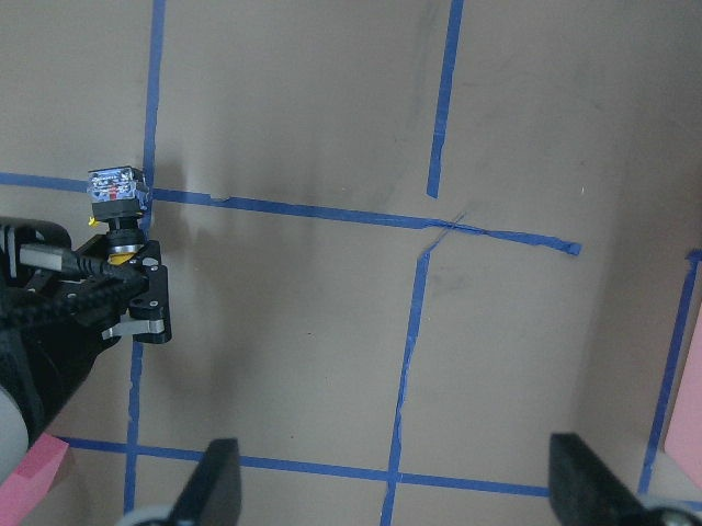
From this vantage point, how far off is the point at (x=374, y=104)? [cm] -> Estimated at 42.5cm.
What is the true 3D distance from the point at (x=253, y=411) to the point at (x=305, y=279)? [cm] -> They're about 12.9cm apart.
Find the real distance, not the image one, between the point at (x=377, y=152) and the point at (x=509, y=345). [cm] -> Straight line: 20.5cm.
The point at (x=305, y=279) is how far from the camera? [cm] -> Approximately 44.4cm.
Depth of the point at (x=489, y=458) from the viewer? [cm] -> Looks like 46.4cm.
